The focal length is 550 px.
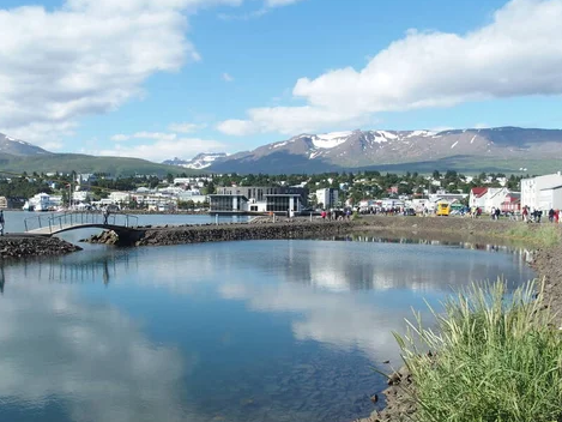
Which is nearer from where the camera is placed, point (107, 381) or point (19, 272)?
point (107, 381)

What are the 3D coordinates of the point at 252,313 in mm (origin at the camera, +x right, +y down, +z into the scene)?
(-897, 3185, 17107)

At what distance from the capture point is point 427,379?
18.5ft

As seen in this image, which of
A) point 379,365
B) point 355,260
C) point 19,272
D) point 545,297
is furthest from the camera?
point 355,260

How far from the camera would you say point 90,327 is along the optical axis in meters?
14.9

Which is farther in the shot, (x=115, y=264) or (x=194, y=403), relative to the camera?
(x=115, y=264)

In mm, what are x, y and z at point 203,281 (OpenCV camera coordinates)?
(-3381, 3046, 23848)

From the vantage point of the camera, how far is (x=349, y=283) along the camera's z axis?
2324 cm

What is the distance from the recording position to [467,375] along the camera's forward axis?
211 inches

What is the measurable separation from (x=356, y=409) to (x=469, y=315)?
130 inches

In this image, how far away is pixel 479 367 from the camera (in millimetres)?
5374

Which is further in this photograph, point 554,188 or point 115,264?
point 554,188

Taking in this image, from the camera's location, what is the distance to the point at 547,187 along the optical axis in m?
76.2

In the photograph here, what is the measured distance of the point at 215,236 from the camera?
47.3 metres

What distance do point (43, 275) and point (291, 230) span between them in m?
32.3

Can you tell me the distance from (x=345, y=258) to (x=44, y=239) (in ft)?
61.1

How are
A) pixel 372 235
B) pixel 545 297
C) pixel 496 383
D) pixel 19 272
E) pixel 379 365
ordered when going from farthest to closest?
pixel 372 235 > pixel 19 272 > pixel 545 297 > pixel 379 365 > pixel 496 383

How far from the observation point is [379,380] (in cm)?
1057

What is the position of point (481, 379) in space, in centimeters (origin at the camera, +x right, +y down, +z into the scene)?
(188, 159, 525)

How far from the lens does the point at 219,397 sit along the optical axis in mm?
9719

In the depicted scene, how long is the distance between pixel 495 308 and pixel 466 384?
1423 mm

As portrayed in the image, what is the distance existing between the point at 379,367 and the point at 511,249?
3059 centimetres

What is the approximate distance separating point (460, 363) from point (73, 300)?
643 inches
